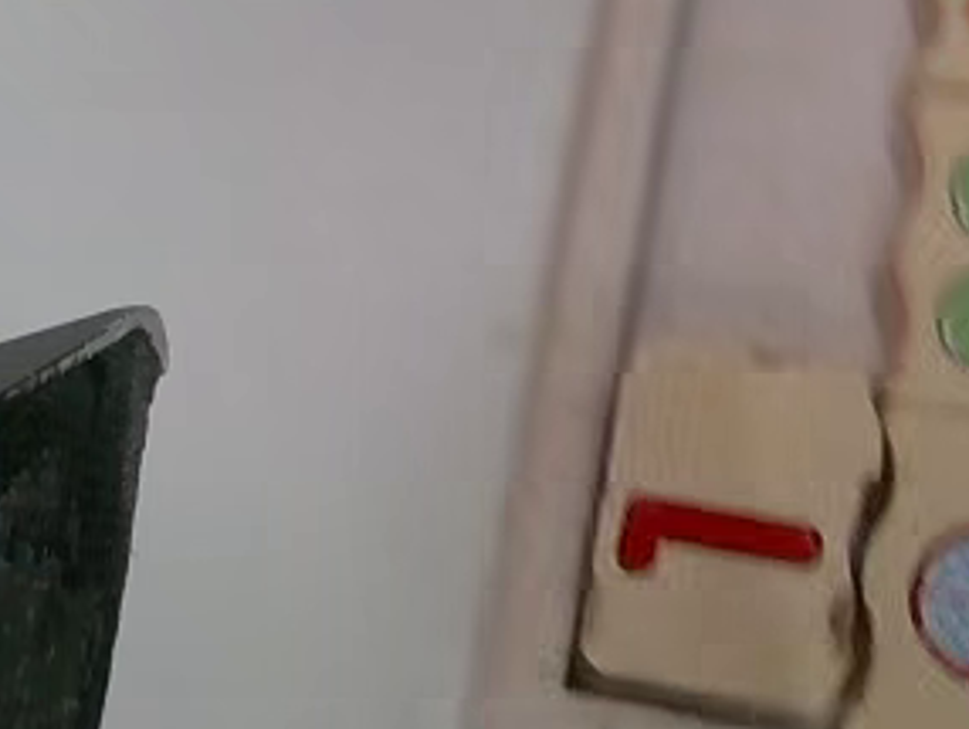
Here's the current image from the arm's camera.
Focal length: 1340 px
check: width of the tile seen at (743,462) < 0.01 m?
No.
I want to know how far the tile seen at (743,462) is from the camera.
About 0.141 m.
